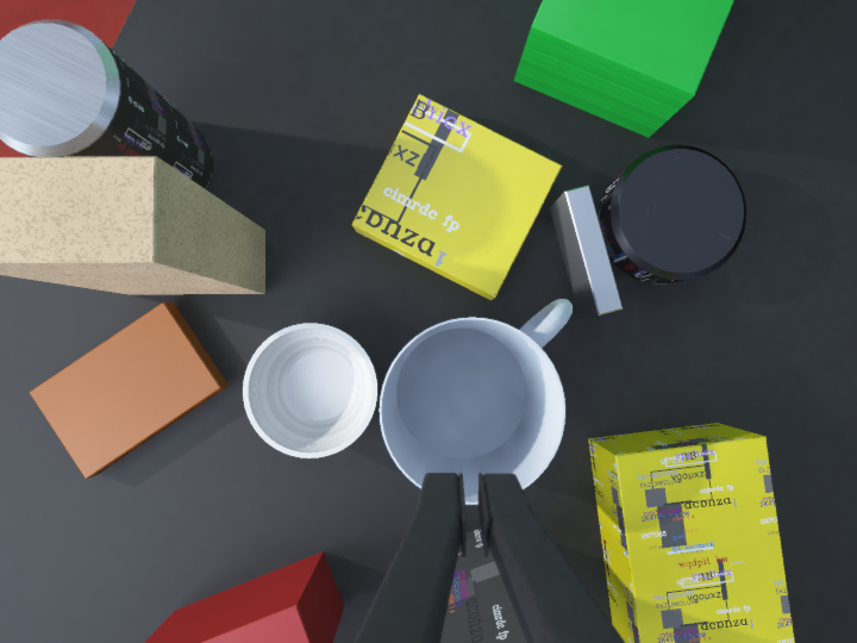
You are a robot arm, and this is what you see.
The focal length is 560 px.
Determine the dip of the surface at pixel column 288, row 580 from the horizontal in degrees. 90
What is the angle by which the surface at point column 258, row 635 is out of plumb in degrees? 90
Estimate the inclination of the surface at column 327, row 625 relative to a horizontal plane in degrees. 90
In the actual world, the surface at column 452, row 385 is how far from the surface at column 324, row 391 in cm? 8.5
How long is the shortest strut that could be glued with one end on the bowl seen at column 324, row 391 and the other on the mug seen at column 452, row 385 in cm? 0.8
